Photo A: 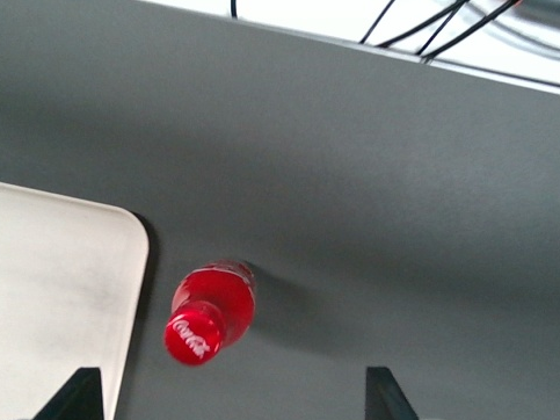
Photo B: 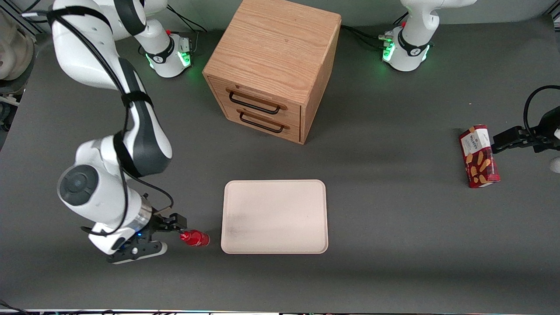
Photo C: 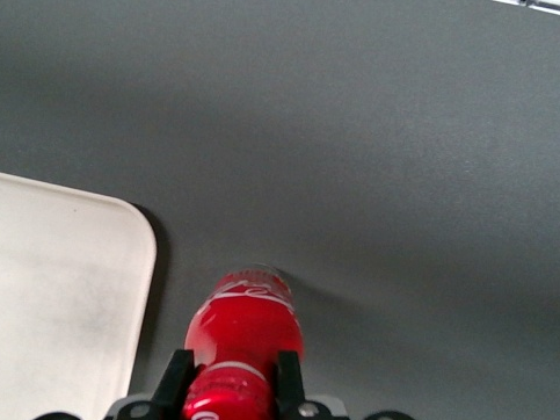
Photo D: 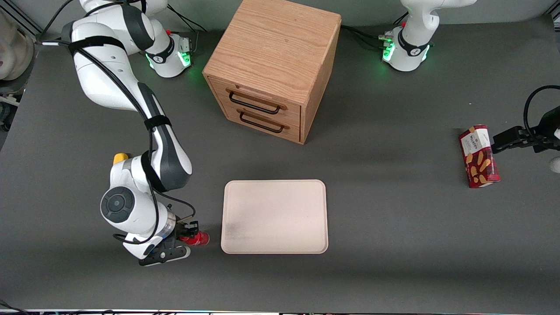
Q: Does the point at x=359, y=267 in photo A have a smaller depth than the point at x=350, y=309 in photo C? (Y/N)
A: N.
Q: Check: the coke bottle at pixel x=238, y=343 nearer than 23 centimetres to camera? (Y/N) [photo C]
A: Y.
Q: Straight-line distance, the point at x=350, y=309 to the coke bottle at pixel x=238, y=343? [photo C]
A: 16.7 centimetres.
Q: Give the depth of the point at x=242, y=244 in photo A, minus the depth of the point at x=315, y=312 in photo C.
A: 9.0 centimetres.
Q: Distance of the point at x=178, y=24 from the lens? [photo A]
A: 39.2 centimetres.
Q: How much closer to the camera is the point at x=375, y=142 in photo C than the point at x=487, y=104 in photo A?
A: 10.6 centimetres.
